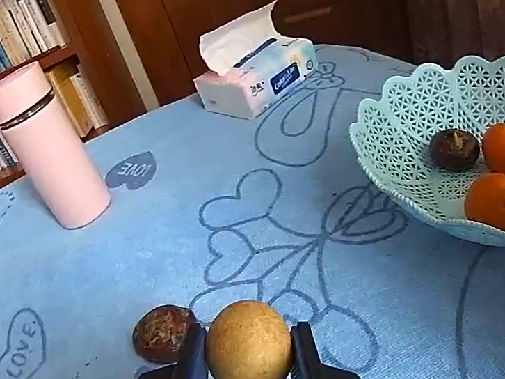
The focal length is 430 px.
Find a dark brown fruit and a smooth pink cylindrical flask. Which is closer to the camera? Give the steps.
Dark brown fruit: at (157, 334), depth ≈ 24.5 cm
Smooth pink cylindrical flask: at (34, 123), depth ≈ 33.9 cm
Depths: 24.5 < 33.9
Answer: dark brown fruit
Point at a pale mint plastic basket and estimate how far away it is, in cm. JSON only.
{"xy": [474, 95], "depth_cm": 32.2}
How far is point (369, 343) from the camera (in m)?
0.220
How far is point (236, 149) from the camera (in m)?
0.419
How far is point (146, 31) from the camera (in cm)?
112.9
